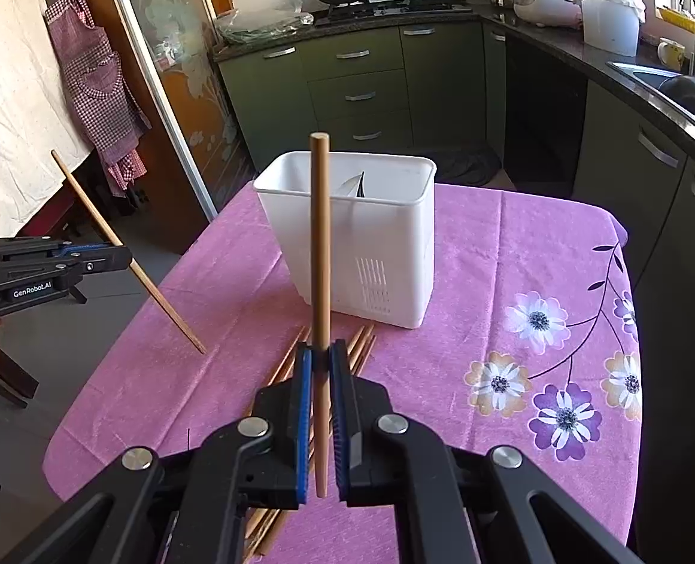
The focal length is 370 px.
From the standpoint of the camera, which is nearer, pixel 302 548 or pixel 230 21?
pixel 302 548

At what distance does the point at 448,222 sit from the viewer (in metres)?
0.46

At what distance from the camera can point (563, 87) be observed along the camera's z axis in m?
0.83

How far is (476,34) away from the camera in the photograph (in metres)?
1.34

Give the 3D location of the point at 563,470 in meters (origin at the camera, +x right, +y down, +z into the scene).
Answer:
(0.180, 0.155, 0.235)

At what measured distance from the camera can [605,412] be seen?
0.840ft

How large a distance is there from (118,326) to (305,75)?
1.45 metres

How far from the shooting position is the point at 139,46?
889mm

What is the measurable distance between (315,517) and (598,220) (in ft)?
1.57

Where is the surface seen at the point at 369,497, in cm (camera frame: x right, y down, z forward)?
(0.6, 4.7, 7.0)

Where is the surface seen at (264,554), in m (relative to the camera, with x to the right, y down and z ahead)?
(-0.059, 0.218, 0.229)

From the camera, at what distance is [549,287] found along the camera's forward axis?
0.36 m

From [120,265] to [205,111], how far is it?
1.45m

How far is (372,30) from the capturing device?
1357 mm

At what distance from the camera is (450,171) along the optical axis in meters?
1.77

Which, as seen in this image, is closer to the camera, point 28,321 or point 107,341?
point 107,341

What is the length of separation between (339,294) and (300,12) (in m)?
1.78

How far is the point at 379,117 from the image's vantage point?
1703 mm

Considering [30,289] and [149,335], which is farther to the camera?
[149,335]

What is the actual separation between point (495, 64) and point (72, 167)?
1.75 meters

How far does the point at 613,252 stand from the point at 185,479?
1.586ft

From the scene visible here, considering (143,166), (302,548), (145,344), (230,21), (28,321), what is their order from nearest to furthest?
(302,548) → (145,344) → (143,166) → (230,21) → (28,321)

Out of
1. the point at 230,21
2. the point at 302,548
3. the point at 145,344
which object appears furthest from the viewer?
the point at 230,21
